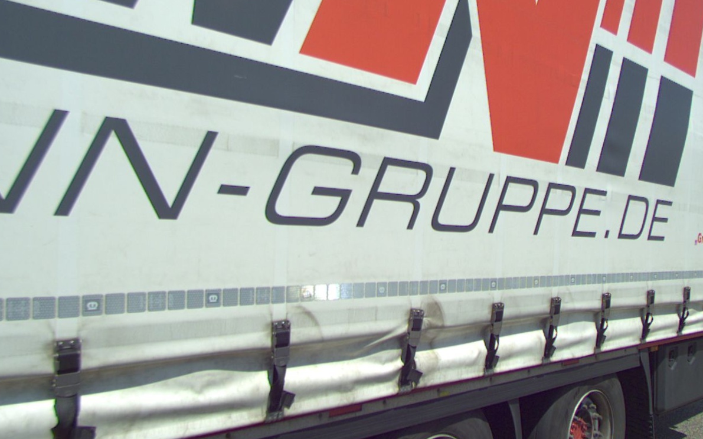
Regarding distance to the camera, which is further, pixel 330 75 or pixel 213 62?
pixel 330 75

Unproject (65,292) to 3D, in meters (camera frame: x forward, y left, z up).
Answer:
(1.42, 0.69, -0.17)

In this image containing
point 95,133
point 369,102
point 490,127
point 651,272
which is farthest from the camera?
point 651,272

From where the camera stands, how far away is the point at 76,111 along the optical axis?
144 cm

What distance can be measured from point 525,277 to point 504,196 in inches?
14.4

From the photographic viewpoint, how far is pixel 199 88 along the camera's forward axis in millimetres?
1527

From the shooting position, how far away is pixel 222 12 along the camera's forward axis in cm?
152

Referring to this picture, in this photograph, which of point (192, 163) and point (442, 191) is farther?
point (442, 191)

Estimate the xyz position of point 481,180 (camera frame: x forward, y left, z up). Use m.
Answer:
(2.45, -0.55, 0.16)

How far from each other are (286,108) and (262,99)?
12 cm

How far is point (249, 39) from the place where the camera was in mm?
1586

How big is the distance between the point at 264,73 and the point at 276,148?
199 mm

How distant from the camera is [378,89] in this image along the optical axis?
1.86 m

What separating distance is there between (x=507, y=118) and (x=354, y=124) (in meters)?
1.04

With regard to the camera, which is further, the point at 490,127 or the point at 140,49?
the point at 490,127

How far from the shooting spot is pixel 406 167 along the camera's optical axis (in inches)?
74.8

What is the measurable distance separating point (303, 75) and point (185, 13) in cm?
34

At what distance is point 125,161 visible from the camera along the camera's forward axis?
1.48 meters

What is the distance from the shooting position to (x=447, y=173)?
2.20 m

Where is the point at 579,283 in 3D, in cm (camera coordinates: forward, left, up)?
(290, -114, -31)

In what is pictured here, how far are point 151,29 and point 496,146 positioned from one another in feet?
4.68

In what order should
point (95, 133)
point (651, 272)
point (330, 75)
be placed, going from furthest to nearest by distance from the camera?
point (651, 272)
point (330, 75)
point (95, 133)

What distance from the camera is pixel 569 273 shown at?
2773mm
